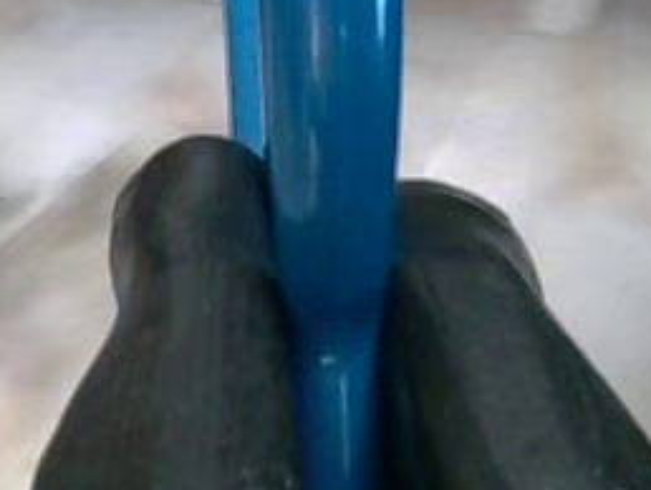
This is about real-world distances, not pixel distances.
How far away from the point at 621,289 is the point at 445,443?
0.912 m

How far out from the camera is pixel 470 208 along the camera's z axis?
0.082 metres

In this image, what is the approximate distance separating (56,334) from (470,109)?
0.473m

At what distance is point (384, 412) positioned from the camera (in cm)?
7.4

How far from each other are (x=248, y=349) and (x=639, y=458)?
25mm

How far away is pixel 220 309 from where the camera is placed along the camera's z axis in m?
0.069

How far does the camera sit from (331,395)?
0.238 feet

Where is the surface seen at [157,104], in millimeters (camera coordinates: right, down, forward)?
(-172, -142, 1025)

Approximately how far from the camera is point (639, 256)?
0.963m

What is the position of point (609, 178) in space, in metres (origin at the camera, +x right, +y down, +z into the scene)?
(0.274, -0.066, 1.017)

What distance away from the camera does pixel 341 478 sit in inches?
2.83

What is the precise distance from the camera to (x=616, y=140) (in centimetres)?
104.7

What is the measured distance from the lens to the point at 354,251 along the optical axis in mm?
71

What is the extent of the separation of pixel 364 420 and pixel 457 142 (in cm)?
97.1

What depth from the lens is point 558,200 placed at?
0.994 metres

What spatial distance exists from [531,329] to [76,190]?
923mm

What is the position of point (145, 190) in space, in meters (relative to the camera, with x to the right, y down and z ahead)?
(-0.015, -0.004, 0.084)
